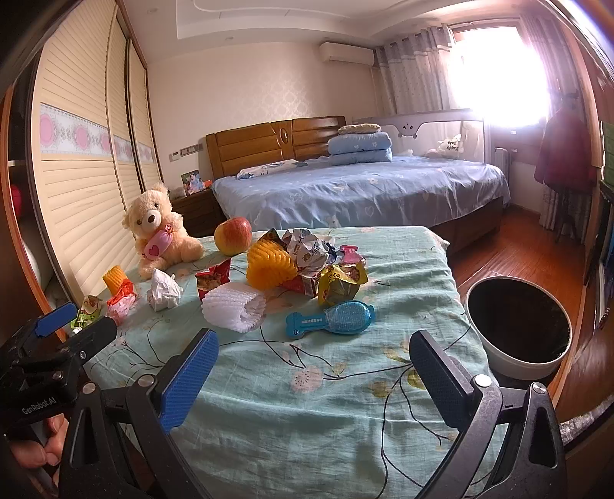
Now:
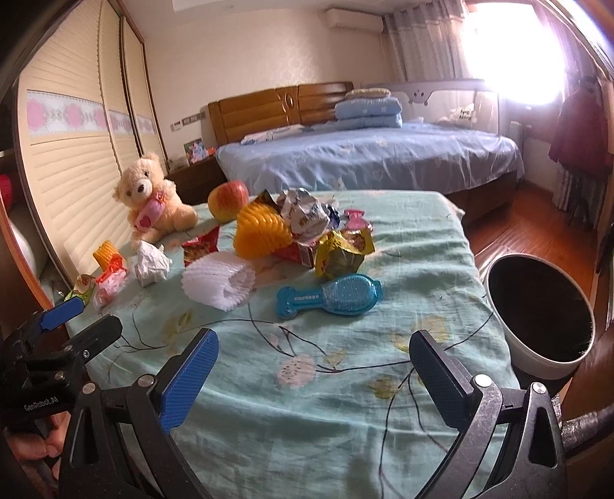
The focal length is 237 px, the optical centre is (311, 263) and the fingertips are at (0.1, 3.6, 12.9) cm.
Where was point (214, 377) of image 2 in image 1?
[233, 387]
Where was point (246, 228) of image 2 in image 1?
[258, 262]
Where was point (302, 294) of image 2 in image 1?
[308, 318]
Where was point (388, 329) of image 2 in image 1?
[381, 344]
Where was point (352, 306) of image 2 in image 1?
[350, 327]
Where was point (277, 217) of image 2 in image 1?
[284, 252]
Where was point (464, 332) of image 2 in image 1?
[444, 343]
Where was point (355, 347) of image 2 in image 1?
[354, 359]
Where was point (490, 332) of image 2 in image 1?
[468, 342]
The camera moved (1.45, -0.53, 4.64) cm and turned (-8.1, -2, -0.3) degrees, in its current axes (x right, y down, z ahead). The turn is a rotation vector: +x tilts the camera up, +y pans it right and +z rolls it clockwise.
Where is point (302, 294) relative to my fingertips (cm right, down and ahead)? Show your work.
Same point in image 1: (308, 318)
Lens distortion: small
Without the rotation = (308, 318) rotated by (8.1, 2, 0.3) degrees = (316, 284)
Disparity in x = 316 - 302 = 14 px
Pixels from centre = 316 - 311 = 5 px
Depth = (focal length * move right - pixels from centre * move ahead) / disparity = (237 * 1.45 - 5 * 4.64) / 14 = (343.65 - 23.2) / 14 = 320.45 / 14 = 22.9 cm
Right of the camera = (x - centre x) * depth / focal length = (302 - 311) * 22.9 / 237 = -0.9 cm
Down from the camera = (y - centre y) * depth / focal length = (294 - 263) * 22.9 / 237 = 3.0 cm
From the fingertips = (right, down, depth) - fingertips = (-0.9, 3.0, 22.9) - (0.1, 3.6, 12.9) = (-1.0, -0.6, 10.0) cm
Is that point where the fingertips would close? no
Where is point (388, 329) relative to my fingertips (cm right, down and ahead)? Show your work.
Same point in image 1: (381, 344)
Lens distortion: too large to triangulate
Depth ~ 19.6 cm
Right of the camera ~ 6.7 cm
Down from the camera ~ 5.8 cm
From the fingertips = (right, down, depth) - fingertips = (6.7, 5.8, 19.6) - (0.1, 3.6, 12.9) = (6.6, 2.2, 6.7) cm
Is that point where the fingertips would close? no
